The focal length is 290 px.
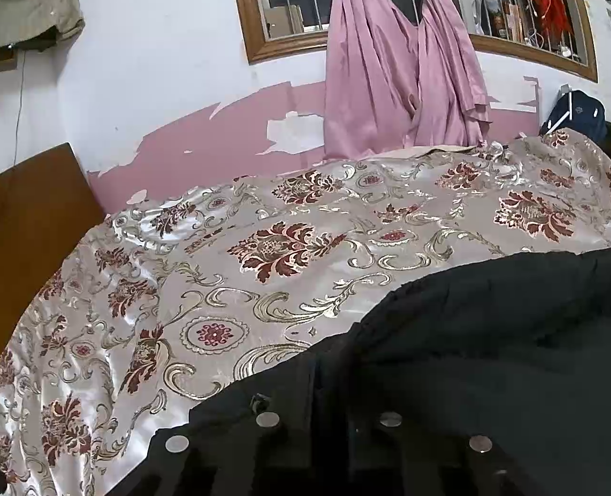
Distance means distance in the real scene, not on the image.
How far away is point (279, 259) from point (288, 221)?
121 mm

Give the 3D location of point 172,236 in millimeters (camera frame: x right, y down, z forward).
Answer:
(-398, -45, 820)

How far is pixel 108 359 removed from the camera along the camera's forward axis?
43.8cm

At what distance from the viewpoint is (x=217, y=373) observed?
0.837 ft

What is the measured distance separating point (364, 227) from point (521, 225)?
270mm

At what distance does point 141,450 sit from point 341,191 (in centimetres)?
71.2

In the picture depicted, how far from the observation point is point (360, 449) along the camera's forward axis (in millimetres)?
61

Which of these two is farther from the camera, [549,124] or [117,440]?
[549,124]

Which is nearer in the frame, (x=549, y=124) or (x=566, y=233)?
(x=566, y=233)

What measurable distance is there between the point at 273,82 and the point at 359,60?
319mm

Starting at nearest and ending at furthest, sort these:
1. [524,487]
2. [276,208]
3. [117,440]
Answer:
[524,487] → [117,440] → [276,208]

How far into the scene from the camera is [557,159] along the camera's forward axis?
757 mm

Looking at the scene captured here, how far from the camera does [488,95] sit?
3.064 feet

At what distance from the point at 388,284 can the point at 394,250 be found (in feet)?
0.261

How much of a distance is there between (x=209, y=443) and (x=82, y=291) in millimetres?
876

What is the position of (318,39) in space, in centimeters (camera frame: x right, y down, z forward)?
(2.9, -78.4, 88.9)

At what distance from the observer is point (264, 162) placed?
3.683ft

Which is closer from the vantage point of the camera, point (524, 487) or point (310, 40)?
point (524, 487)

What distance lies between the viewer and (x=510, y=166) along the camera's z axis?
74.8cm

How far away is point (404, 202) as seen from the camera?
2.267ft

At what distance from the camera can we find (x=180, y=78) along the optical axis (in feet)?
3.086

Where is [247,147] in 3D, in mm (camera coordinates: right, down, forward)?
(-229, -396, 1093)

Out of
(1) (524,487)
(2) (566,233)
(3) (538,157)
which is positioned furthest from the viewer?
(3) (538,157)
